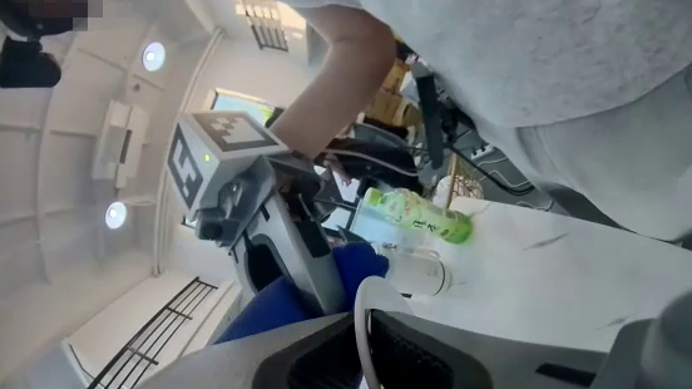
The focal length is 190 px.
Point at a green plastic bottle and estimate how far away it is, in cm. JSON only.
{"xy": [401, 208], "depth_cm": 30.2}
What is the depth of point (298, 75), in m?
3.713
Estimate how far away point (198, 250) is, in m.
3.897
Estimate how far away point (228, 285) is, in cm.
394.8
